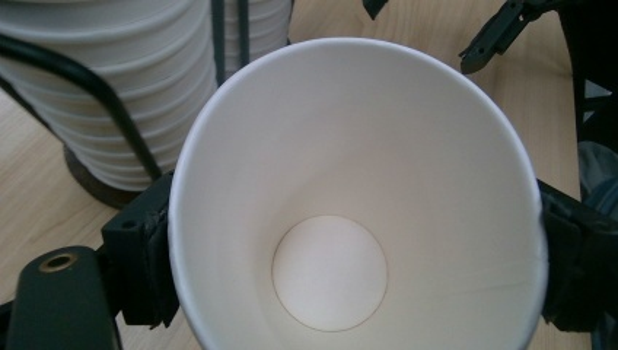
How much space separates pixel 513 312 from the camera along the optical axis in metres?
0.07

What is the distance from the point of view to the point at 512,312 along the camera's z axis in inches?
2.65

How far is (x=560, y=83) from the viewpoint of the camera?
351 millimetres

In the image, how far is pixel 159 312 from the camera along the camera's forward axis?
0.221 feet

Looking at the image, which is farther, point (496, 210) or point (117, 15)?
point (117, 15)

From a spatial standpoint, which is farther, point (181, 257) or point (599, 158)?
point (599, 158)

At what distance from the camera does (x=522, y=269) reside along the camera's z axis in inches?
2.75

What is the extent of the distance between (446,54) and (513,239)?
0.32m

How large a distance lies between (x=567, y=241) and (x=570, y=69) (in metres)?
0.42

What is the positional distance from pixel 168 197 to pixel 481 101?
7.8 centimetres

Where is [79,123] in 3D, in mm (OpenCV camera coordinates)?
(-96, -22, 131)

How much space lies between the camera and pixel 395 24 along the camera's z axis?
0.34 meters

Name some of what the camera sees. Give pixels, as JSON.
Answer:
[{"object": "cup", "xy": [350, 181]}]

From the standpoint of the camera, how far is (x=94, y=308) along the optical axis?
0.05m

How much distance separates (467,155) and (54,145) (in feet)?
0.81

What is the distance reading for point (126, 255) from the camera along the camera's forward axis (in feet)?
0.20

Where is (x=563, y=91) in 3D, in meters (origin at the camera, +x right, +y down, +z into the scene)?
(0.280, -0.093, 0.346)

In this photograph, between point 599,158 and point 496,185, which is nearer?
point 496,185
